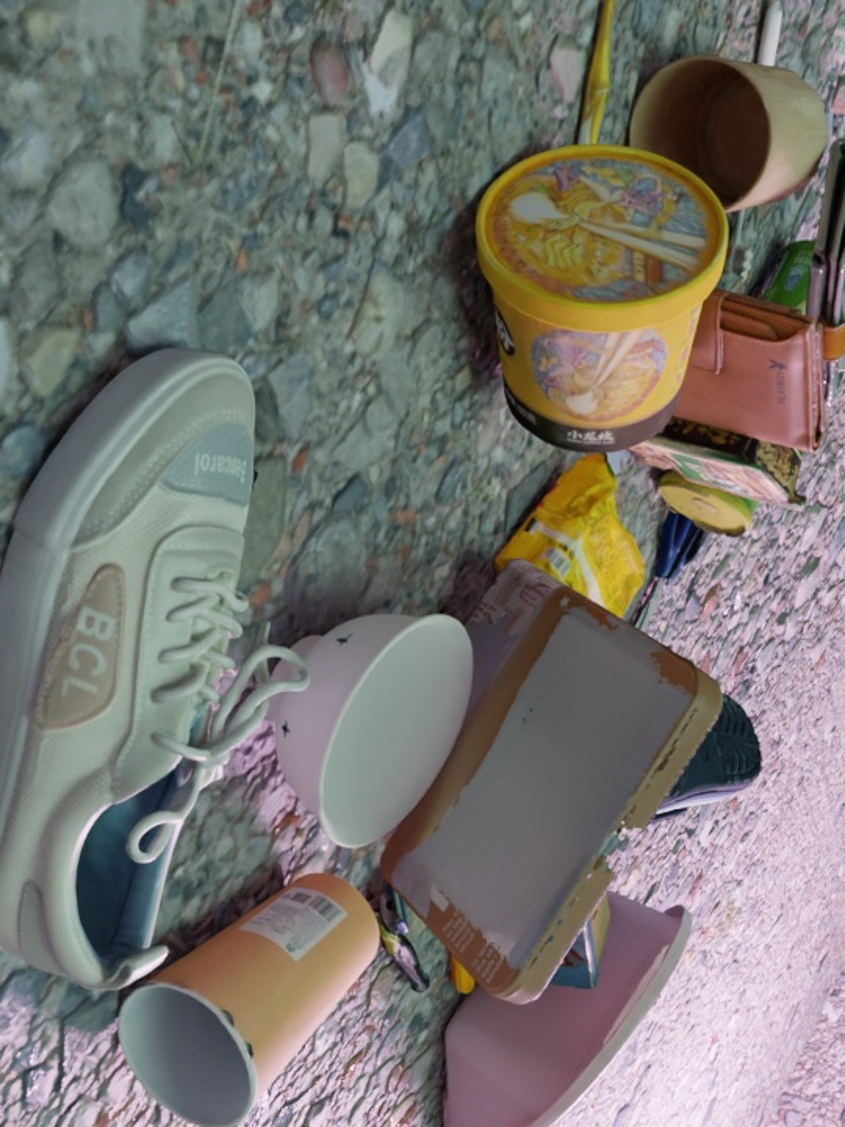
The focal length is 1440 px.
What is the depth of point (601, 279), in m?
0.66
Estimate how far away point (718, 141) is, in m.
0.78
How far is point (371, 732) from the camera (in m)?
0.65
